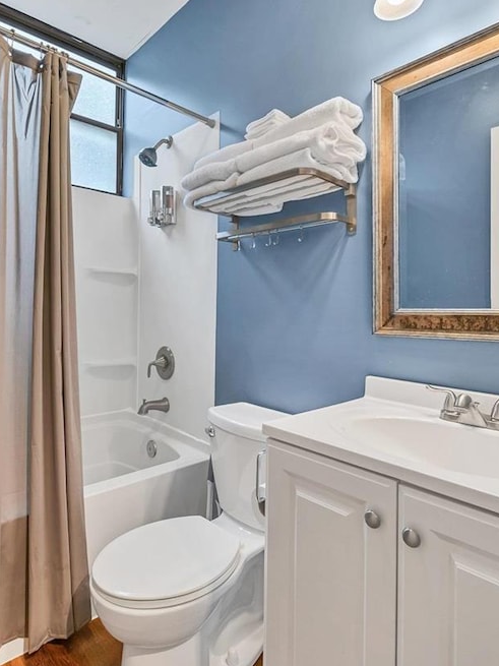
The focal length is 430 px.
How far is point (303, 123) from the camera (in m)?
1.322
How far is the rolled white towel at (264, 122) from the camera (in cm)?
149.5
